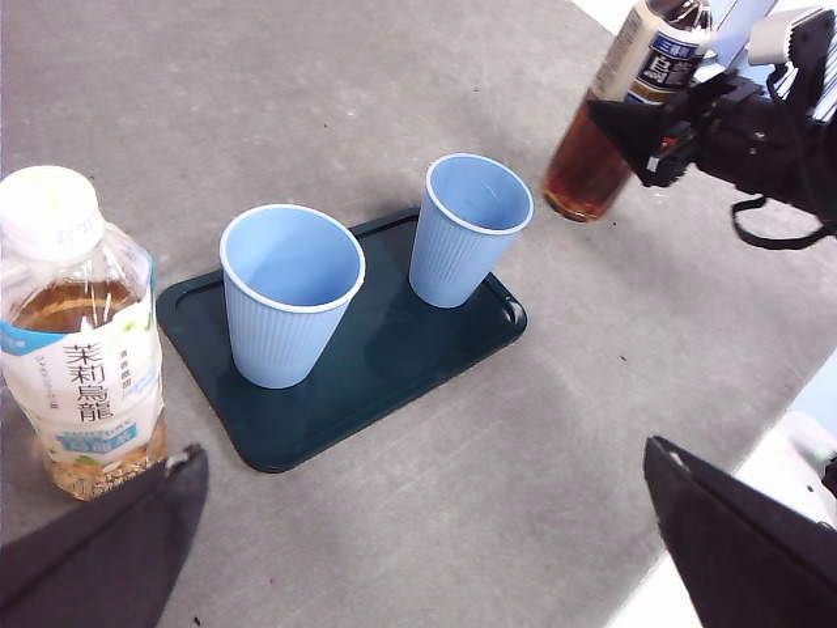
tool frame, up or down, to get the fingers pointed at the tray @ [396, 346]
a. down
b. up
a.
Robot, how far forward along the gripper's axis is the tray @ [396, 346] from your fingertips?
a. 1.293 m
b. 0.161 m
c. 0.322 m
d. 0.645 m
c.
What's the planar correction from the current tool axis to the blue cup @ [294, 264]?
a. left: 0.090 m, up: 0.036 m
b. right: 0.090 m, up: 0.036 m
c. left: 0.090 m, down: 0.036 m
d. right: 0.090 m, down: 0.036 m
c.
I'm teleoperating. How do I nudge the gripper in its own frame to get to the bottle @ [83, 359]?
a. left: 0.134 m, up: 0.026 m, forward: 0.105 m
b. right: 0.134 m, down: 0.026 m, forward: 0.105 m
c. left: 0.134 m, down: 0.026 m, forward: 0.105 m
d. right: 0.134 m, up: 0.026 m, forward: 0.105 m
c.
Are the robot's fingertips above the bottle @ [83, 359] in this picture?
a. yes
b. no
b.
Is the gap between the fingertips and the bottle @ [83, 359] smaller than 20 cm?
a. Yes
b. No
a.
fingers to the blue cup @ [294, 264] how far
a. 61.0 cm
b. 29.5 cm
b.
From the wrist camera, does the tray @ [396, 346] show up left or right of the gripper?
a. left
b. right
a.
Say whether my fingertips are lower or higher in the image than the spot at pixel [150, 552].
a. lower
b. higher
b.
